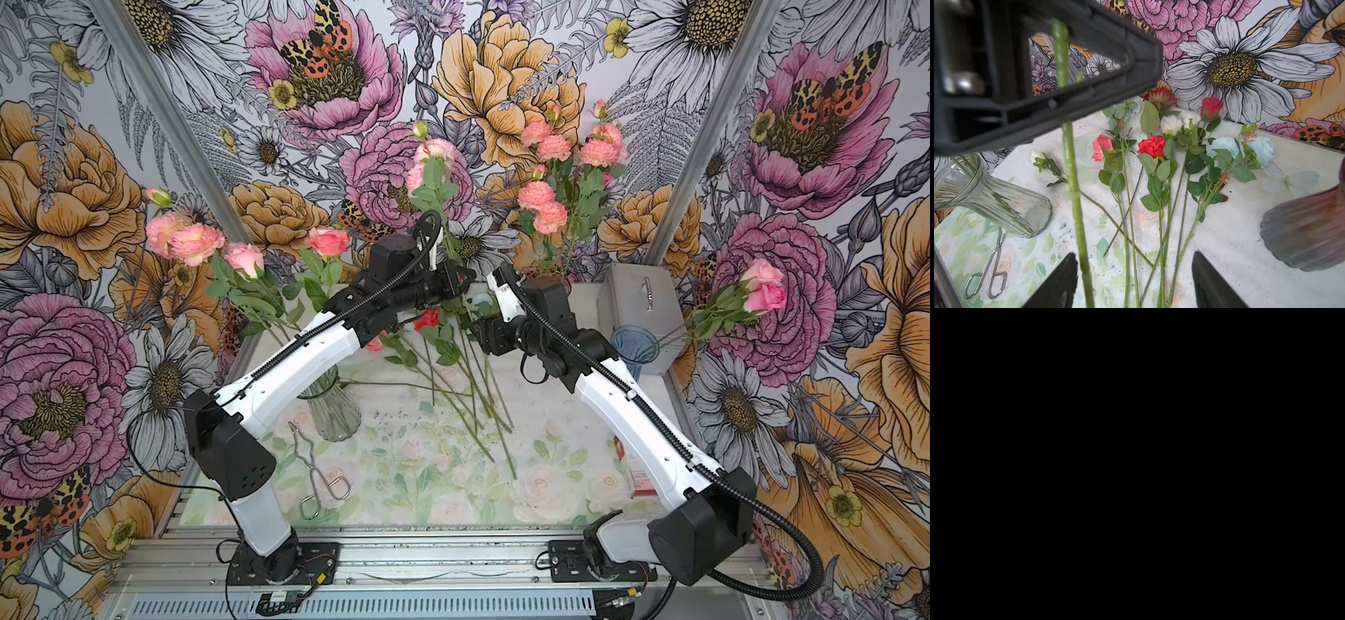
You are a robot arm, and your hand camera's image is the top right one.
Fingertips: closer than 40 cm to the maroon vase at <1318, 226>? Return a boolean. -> true
